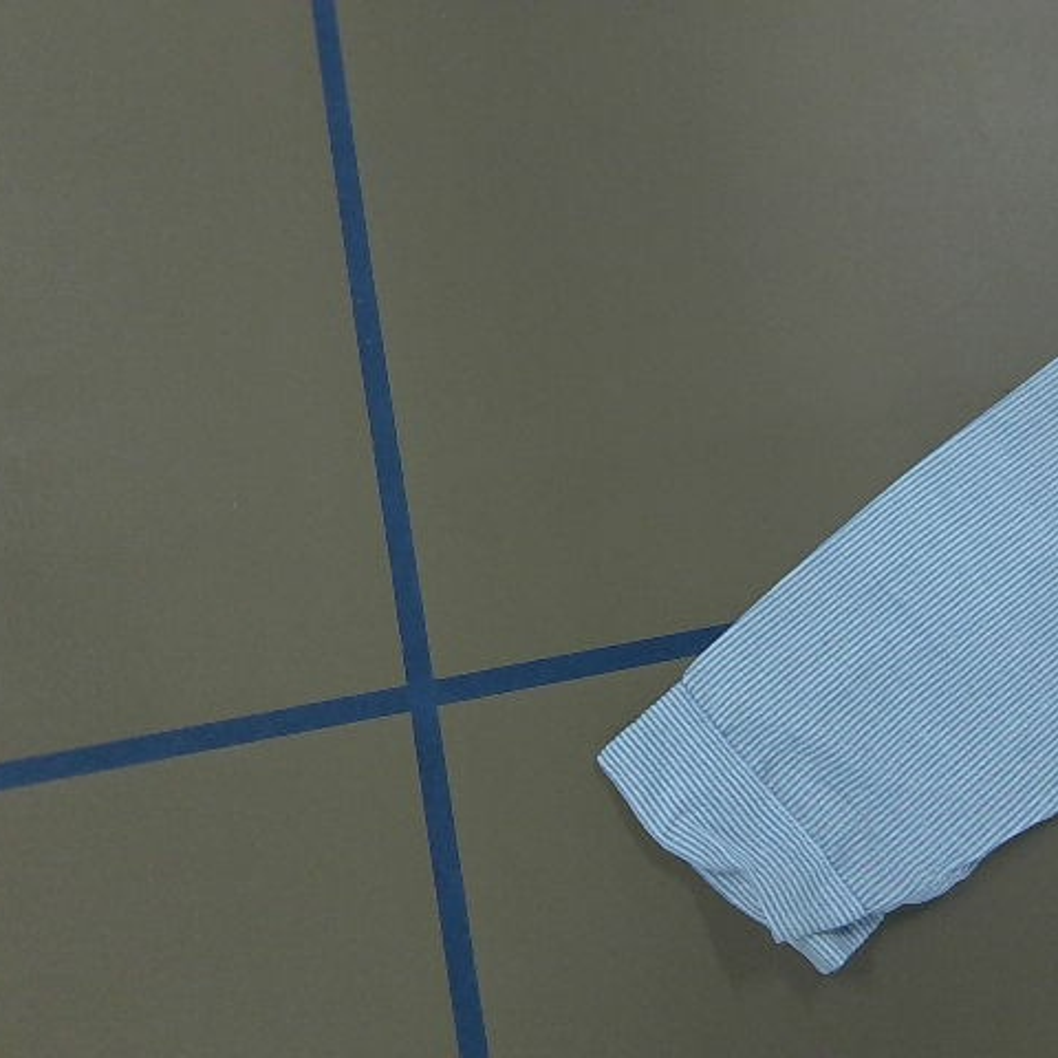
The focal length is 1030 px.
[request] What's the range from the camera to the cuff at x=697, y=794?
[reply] 37.9cm
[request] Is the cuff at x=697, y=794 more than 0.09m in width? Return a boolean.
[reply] False
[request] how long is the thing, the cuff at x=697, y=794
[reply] 11.3cm
